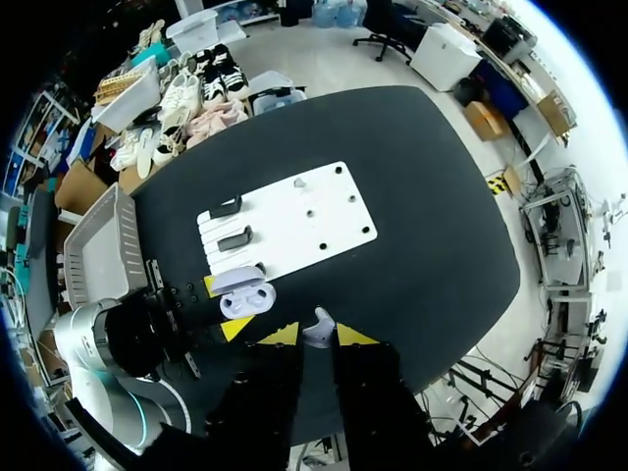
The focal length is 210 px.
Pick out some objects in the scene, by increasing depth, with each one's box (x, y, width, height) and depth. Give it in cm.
- white board: [197, 162, 181, 119], 35.1 cm
- white sneaker: [153, 108, 36, 58], 54.6 cm
- white sneaker: [179, 76, 22, 43], 58.2 cm
- black sneaker: [201, 65, 25, 45], 58.9 cm
- black sneaker: [219, 65, 30, 36], 59.5 cm

